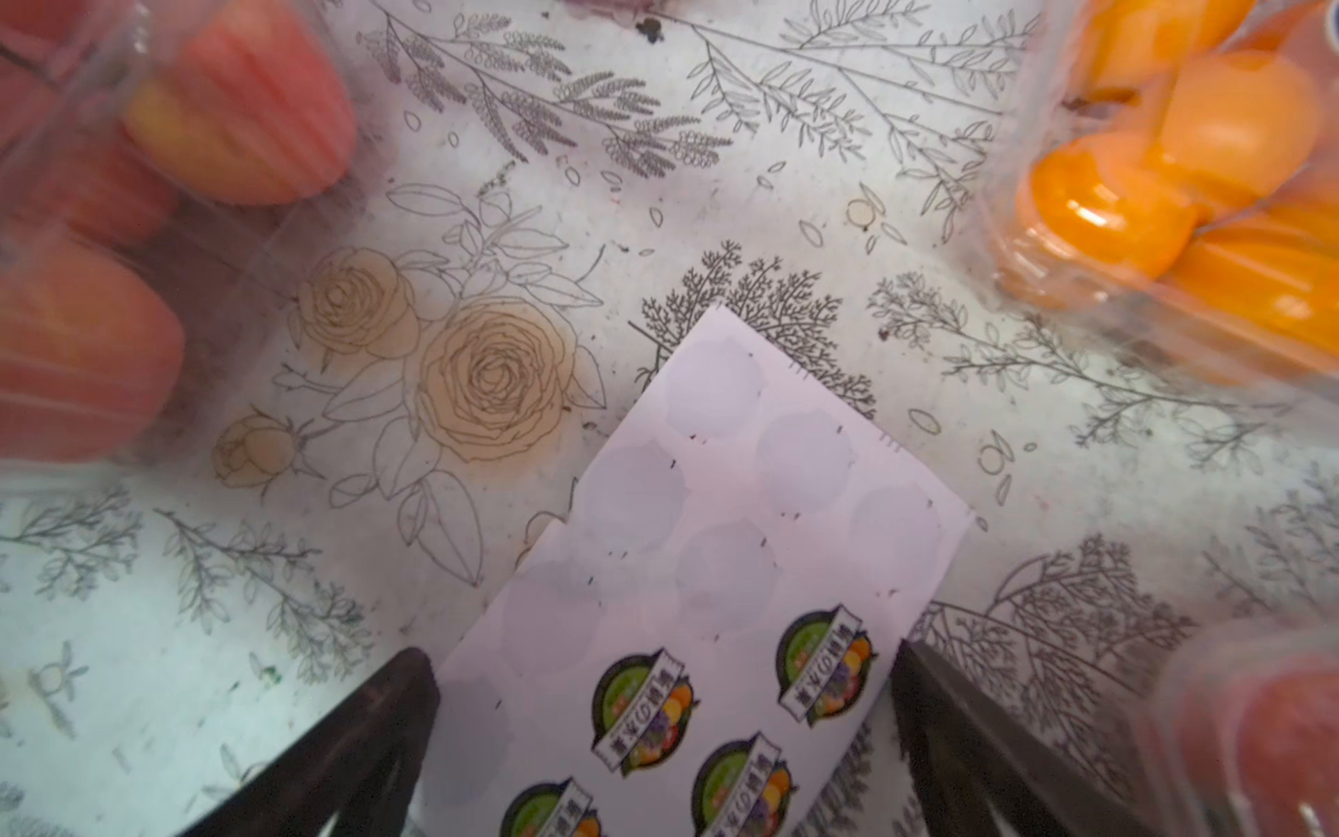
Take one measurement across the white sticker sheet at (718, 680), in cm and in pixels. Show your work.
Physical size ~ 7.7 cm
Endpoints: (533, 542), (838, 769)
Size in the image = sqrt((838 - 533)**2 + (769 - 542)**2) = 380 px
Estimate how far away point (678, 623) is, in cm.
10.2
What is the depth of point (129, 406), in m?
0.095
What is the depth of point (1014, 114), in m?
0.129
